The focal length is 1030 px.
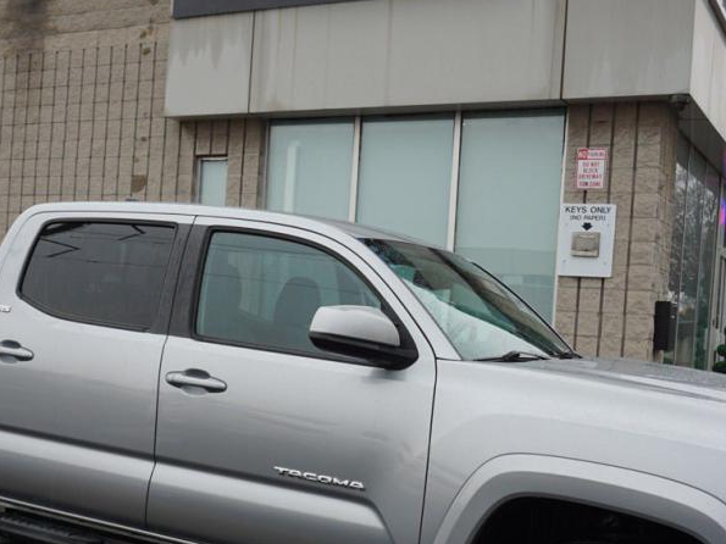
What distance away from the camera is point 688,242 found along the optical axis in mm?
12968

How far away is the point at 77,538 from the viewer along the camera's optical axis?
417 centimetres

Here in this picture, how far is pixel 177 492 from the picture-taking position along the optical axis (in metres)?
3.92

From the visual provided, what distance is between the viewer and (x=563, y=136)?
37.0ft

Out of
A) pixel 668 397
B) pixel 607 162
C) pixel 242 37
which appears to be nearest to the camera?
pixel 668 397

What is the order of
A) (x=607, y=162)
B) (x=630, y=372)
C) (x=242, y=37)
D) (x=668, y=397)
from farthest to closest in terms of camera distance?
(x=242, y=37), (x=607, y=162), (x=630, y=372), (x=668, y=397)

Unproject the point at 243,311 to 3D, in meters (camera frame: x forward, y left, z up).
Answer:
(4.11, 0.48, -0.16)

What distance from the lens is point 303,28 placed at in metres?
12.4

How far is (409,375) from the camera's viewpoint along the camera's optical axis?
361 centimetres

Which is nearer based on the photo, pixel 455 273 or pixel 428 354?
pixel 428 354

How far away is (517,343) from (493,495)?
1.01 meters

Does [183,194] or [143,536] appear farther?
[183,194]

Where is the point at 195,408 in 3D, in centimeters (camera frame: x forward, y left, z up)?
(392, 65, -53)

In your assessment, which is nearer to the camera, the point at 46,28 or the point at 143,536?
the point at 143,536

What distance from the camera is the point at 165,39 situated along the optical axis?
13.7 m

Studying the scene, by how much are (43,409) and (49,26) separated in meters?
11.6

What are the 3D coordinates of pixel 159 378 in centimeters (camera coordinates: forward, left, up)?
(405, 81, -42)

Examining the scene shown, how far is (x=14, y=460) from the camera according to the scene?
435 cm

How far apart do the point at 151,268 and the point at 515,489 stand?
1.91m

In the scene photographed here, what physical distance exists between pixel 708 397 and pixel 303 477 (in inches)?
55.7

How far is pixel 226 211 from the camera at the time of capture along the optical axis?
438 centimetres

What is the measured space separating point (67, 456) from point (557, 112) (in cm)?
825

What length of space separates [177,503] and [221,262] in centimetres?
100
